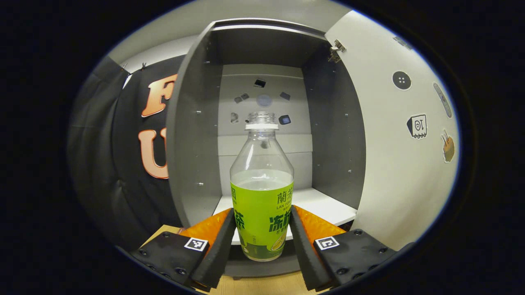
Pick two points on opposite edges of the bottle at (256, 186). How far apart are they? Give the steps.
Physical size ≈ 5.5 cm
Edges: (231, 186), (293, 186)
Size in the image = 293 − 231 = 62 px
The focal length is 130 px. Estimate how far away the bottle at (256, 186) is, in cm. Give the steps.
Depth = focal length × physical size / size in the image = 130 × 5.5 / 62 = 11.5 cm
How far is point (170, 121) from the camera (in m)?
0.16
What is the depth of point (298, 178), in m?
0.48
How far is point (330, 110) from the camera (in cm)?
34.8
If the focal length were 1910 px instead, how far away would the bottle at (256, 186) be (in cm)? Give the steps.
Depth = focal length × physical size / size in the image = 1910 × 5.5 / 62 = 169.4 cm
